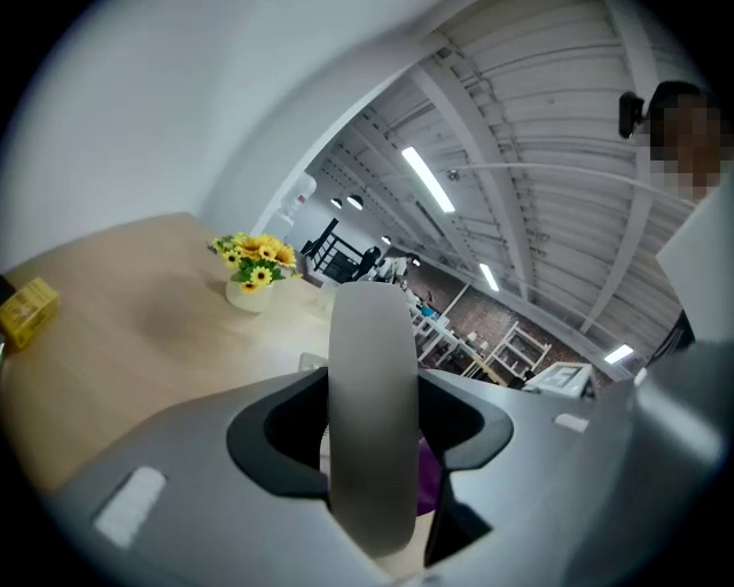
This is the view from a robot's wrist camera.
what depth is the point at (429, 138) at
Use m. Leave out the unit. 2.05
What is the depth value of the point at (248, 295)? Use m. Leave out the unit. 0.34
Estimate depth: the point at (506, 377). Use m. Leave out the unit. 3.24
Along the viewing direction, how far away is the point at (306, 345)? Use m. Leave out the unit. 0.41
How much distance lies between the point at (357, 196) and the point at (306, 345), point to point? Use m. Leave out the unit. 5.10
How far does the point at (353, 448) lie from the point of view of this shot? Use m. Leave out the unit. 0.08
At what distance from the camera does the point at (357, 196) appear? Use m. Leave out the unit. 4.65
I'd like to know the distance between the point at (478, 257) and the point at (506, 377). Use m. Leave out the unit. 3.22
